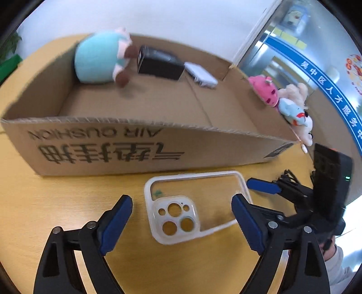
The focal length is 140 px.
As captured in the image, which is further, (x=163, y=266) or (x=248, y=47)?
(x=248, y=47)

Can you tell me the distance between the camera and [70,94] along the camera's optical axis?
163 millimetres

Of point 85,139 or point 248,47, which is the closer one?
point 85,139

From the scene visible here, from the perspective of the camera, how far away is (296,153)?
43.0cm

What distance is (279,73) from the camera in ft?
2.235

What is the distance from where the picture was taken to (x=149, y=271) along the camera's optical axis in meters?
0.102

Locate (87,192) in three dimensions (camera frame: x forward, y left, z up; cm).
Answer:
(12.2, 10.0, -3.8)

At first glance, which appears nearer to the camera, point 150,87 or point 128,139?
point 128,139

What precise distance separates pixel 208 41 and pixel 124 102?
934 mm

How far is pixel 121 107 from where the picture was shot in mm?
191

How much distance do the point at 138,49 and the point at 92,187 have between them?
35.9 centimetres

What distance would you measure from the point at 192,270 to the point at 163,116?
21.7 cm

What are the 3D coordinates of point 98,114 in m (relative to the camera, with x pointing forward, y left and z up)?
(0.167, 0.119, 0.060)

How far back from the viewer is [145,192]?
0.480ft

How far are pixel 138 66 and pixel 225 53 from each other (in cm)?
92.5

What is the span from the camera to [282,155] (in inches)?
13.68

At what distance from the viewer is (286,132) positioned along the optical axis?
25.6cm
